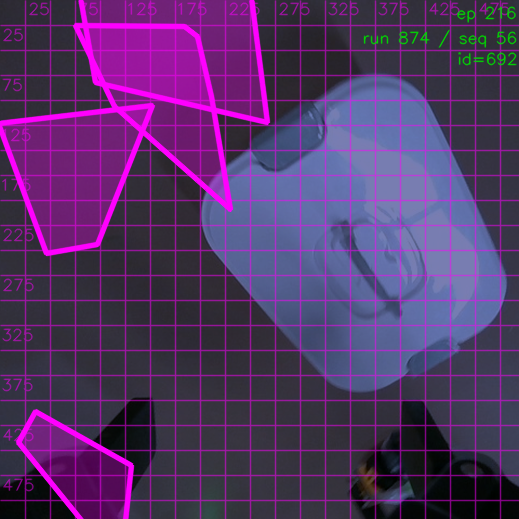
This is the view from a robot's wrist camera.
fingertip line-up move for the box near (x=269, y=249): left 2.3 cm / up 5.5 cm
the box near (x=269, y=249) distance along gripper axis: 24.5 cm
